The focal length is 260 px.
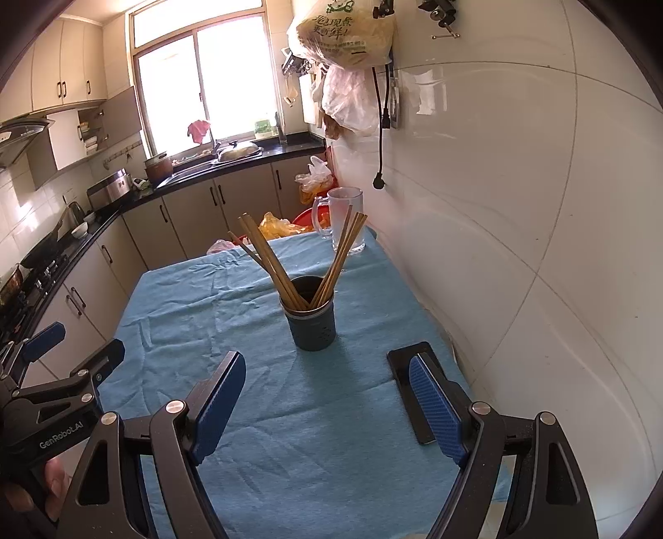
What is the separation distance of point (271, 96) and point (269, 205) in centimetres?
97.2

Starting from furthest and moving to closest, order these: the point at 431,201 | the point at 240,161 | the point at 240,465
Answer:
the point at 240,161, the point at 431,201, the point at 240,465

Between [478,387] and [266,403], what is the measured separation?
46.2 cm

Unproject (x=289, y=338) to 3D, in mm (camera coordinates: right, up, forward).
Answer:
(-66, -93, 441)

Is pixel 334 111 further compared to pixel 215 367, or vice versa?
pixel 334 111

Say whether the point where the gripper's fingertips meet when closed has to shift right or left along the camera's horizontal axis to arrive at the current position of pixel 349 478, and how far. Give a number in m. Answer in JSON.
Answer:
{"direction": "right", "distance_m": 0.027}

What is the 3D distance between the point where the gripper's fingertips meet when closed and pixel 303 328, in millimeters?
253

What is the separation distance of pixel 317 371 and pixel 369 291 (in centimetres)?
20.5

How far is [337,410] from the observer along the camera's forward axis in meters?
0.33

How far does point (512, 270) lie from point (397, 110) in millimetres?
466

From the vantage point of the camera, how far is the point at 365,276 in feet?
1.80

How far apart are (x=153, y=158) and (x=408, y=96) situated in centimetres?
180.6

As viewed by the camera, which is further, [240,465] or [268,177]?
[268,177]

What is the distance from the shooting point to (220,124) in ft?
5.24

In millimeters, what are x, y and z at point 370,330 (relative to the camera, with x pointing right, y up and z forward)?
(76, -77, 438)

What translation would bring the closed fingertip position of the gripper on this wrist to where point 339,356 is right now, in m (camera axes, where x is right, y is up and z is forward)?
(0.019, -0.077, 0.275)

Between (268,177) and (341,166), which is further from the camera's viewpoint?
(268,177)

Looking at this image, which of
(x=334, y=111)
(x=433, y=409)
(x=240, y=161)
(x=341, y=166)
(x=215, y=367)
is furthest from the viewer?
(x=240, y=161)

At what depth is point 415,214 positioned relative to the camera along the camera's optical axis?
622 millimetres

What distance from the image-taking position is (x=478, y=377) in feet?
1.55

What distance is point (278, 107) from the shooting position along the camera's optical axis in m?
1.55

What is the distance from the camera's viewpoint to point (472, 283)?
0.46m

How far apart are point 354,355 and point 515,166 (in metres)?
0.40

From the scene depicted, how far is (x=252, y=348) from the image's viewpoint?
42.8 cm

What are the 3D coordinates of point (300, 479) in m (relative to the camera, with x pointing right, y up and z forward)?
(-0.034, -0.247, 0.256)

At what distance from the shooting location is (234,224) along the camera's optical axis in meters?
1.56

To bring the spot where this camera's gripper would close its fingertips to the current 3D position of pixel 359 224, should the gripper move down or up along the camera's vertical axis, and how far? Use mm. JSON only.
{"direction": "up", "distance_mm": 119}
